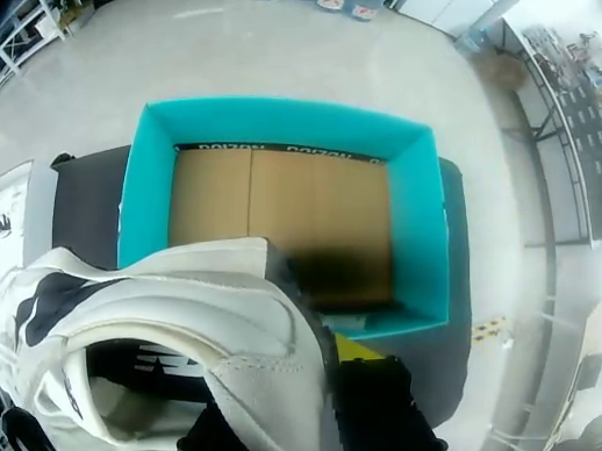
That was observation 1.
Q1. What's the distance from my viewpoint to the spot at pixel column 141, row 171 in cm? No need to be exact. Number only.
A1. 26

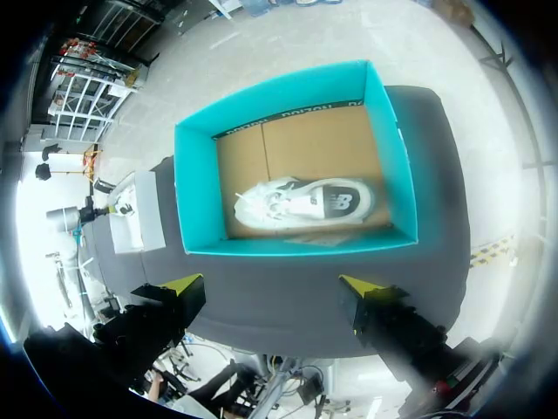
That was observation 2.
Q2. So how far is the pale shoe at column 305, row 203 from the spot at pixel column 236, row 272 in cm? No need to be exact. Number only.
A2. 29

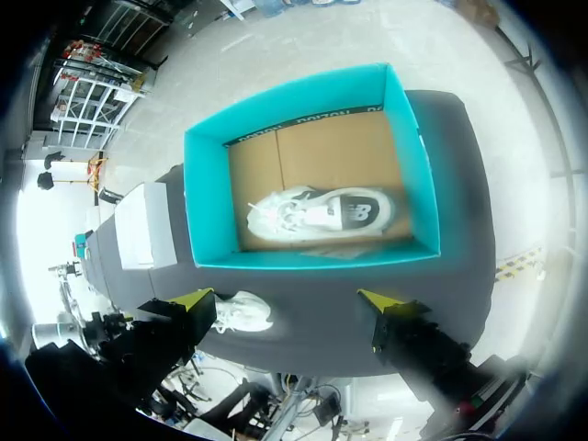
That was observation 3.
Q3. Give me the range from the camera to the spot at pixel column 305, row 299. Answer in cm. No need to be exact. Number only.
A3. 43

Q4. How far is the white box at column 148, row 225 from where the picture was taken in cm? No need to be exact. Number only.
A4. 51

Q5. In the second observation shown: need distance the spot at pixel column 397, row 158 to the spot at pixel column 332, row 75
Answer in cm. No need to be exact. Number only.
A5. 17

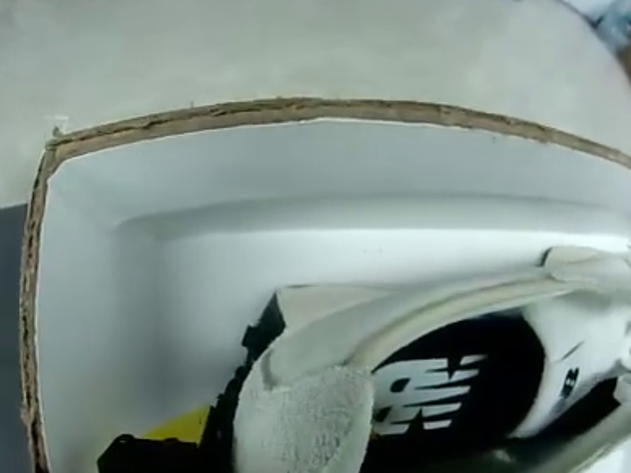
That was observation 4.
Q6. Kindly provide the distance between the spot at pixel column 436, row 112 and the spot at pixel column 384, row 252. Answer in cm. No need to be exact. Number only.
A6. 10

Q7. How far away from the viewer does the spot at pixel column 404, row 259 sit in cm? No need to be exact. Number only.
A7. 17

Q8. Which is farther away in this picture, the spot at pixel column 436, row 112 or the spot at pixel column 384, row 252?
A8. spot at pixel column 384, row 252

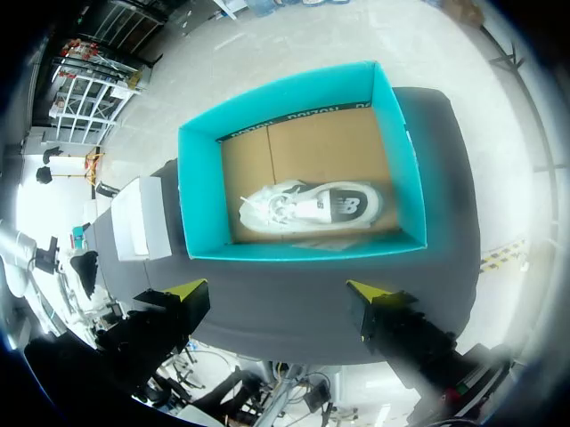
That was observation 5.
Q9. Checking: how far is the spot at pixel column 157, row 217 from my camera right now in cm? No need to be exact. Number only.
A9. 57

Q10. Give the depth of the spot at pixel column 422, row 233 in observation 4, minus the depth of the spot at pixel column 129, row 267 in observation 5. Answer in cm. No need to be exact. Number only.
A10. -61

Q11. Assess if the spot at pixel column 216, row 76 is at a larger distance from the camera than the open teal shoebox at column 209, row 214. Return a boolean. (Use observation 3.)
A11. True

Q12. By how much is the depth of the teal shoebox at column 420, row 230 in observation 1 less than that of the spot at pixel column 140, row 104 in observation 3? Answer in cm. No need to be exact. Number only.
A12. 177

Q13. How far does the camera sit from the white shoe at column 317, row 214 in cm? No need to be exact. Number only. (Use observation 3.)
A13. 31

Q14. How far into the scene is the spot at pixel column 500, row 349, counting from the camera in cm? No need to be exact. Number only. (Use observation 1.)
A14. 135

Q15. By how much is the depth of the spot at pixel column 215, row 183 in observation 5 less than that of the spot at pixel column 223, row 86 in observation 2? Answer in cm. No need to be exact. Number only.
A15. 91

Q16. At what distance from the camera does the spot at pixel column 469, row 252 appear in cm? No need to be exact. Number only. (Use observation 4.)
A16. 18

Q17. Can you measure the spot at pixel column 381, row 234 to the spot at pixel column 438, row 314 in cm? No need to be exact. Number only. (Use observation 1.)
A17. 18

